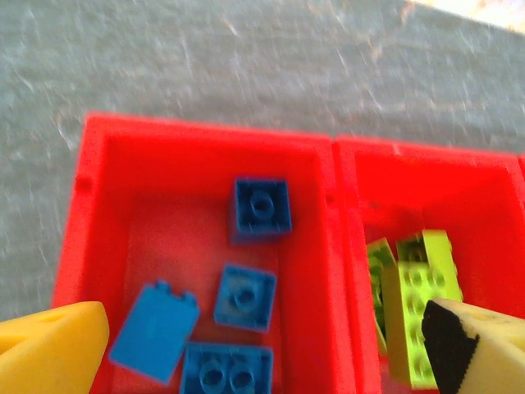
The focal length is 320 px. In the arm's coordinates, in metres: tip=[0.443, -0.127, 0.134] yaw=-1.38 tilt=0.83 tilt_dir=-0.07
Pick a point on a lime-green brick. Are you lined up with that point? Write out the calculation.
Lime-green brick: at (411, 283)
Going straight down, the gripper lands at: (218, 316)
Error right in the picture ≈ 0.106 m
Error up in the picture ≈ 0.016 m
Picture right, in the arm's axes = (cos(yaw), sin(yaw)) = (cos(-1.38), sin(-1.38)) = (0.190, -0.982)
Picture up, in the arm's axes = (-sin(yaw), cos(yaw)) = (0.982, 0.190)
Move = error right × picture right + error up × picture up = 0.106 × (0.190, -0.982) + 0.016 × (0.982, 0.190) = (0.036, -0.101) m
Target = tip + move = (0.443, -0.127) + (0.036, -0.101) = (0.479, -0.228) m
Length of the move = √(0.036² + (-0.101)²) = 0.107 m
Lined up (within 0.02 m)? 0.107 ≥ 0.02, so no
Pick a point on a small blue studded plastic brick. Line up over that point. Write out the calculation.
Small blue studded plastic brick: at (247, 289)
Going straight down, the gripper lands at: (218, 316)
Error right in the picture ≈ 0.016 m
Error up in the picture ≈ 0.015 m
Picture right, in the arm's axes = (cos(yaw), sin(yaw)) = (cos(-1.38), sin(-1.38)) = (0.190, -0.982)
Picture up, in the arm's axes = (-sin(yaw), cos(yaw)) = (0.982, 0.190)
Move = error right × picture right + error up × picture up = 0.016 × (0.190, -0.982) + 0.015 × (0.982, 0.190) = (0.018, -0.013) m
Target = tip + move = (0.443, -0.127) + (0.018, -0.013) = (0.461, -0.140) m
Length of the move = √(0.018² + (-0.013)²) = 0.022 m
Lined up before the move (within 0.02 m)? 0.022 ≥ 0.02, so no
